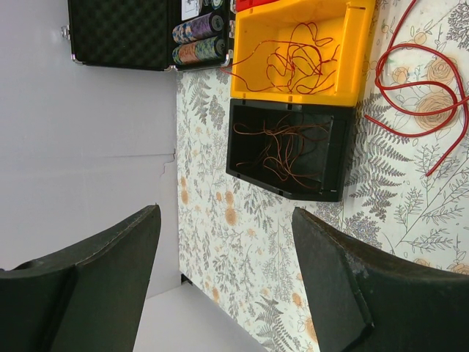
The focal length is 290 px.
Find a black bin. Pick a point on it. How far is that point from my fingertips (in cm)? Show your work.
Where the fingertips would meet: at (226, 213), depth ≈ 14.9 cm
Black bin: at (248, 146), depth ≈ 47.3 cm
Forward = object depth - fingertip depth = 47.3 - 14.9 = 32.4 cm
Right of the fingertips ≈ 3.3 cm
Down from the fingertips ≈ -7.1 cm
Distance = √(forward² + right² + down²) = √(32.4² + 3.3² + (-7.1)²) = 33.3 cm
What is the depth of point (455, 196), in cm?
29.2
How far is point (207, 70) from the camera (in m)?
0.621
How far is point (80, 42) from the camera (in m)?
0.582
